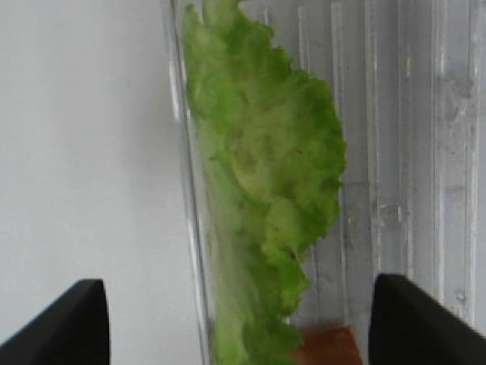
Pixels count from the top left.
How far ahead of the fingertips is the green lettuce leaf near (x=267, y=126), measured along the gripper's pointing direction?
Approximately 7.1 centimetres.

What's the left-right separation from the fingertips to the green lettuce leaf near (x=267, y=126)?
1.1 centimetres to the right.

